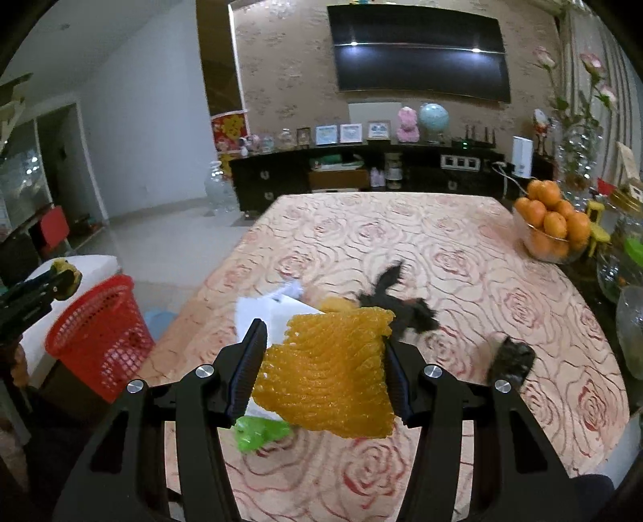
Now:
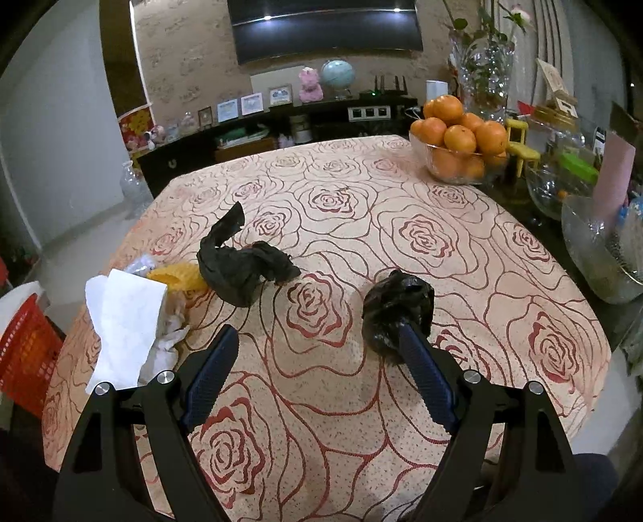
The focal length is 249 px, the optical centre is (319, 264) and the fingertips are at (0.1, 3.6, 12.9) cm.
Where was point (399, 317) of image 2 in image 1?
[515, 372]
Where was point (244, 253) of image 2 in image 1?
[411, 306]
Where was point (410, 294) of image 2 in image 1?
[524, 357]
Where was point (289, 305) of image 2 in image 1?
[427, 351]
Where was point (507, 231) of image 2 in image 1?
[577, 311]
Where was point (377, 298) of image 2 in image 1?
[510, 358]
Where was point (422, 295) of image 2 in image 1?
[530, 359]
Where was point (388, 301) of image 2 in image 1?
[512, 361]
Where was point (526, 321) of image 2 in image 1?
[579, 385]
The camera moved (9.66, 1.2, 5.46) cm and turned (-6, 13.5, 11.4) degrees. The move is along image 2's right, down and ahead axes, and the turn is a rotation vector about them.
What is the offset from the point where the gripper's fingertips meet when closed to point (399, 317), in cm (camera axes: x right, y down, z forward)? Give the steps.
Same point in image 1: (515, 372)
Lens distortion: too large to triangulate
Depth by eye ≈ 14.1 cm
Right of the camera ≈ 4.8 cm
Down from the camera ≈ 3.2 cm
From the fingertips = (right, down, depth) - fingertips = (4.8, 3.2, 14.1) - (0.1, 3.6, 12.9) = (4.7, -0.4, 1.2) cm
If I closed now, would that point be between the fingertips? maybe
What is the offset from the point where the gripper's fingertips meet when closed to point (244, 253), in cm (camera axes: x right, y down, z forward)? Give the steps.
Same point in image 1: (411, 306)
Lens distortion: too large to triangulate
Depth by eye ≈ 19.1 cm
Right of the camera ≈ -5.9 cm
Down from the camera ≈ -0.9 cm
From the fingertips = (right, down, depth) - fingertips = (-5.9, -0.9, 19.1) - (0.1, 3.6, 12.9) = (-6.0, -4.5, 6.2) cm
If I closed now, would that point be between the fingertips? no
